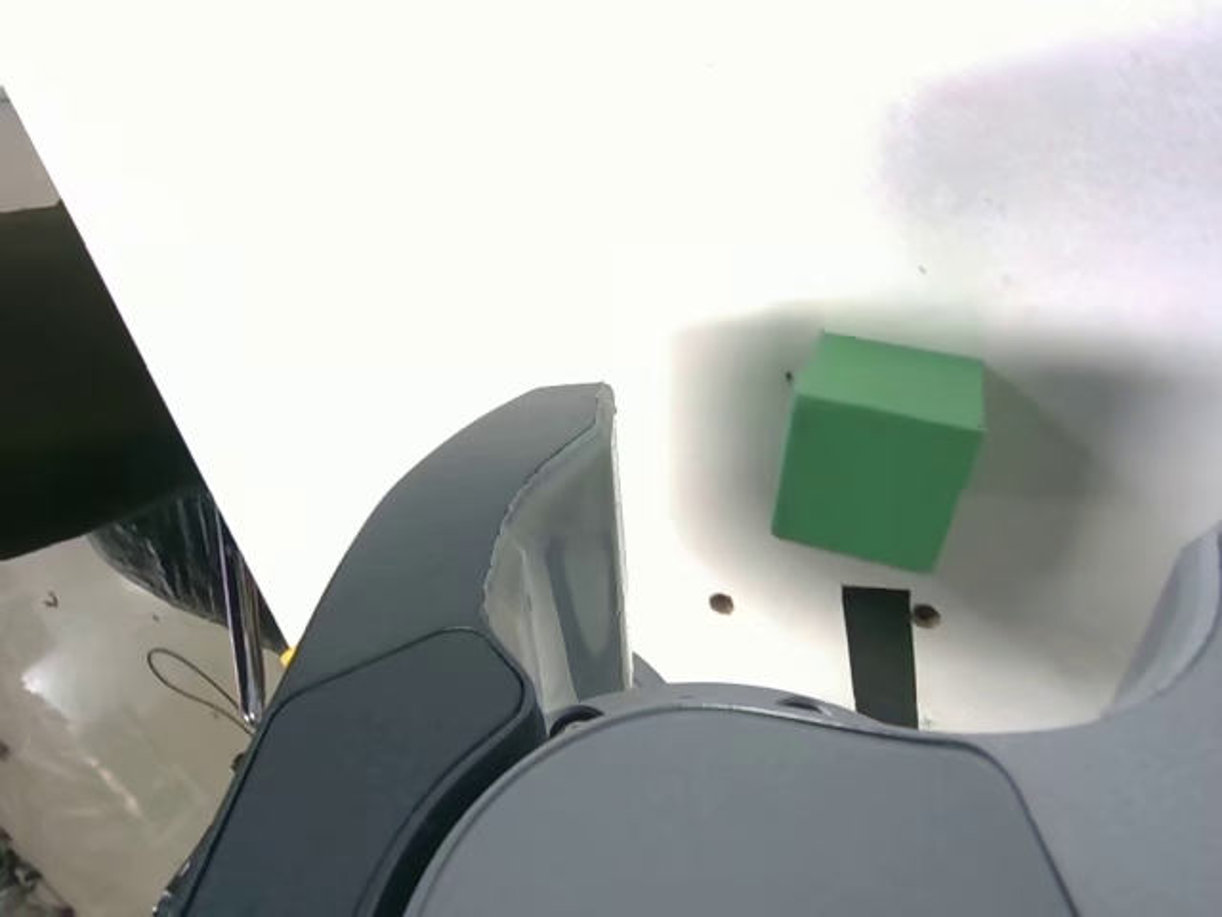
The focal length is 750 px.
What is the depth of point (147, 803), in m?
2.643
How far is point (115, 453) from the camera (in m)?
0.489
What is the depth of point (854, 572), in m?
0.228
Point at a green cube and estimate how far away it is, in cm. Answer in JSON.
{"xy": [884, 438], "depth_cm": 16.1}
